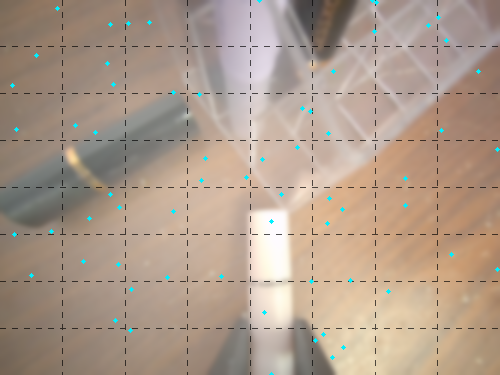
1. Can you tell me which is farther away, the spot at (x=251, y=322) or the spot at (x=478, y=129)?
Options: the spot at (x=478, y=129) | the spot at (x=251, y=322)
the spot at (x=478, y=129)
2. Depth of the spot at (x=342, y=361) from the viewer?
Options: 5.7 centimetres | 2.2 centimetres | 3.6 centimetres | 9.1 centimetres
9.1 centimetres
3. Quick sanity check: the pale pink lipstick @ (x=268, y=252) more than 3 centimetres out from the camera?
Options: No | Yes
Yes
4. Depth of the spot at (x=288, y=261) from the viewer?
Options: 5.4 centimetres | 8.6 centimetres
8.6 centimetres
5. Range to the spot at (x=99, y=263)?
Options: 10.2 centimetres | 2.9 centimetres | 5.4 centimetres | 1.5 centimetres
10.2 centimetres
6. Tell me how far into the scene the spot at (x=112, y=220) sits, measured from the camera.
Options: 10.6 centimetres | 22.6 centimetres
10.6 centimetres
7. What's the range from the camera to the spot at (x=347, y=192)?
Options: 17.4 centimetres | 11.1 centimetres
11.1 centimetres
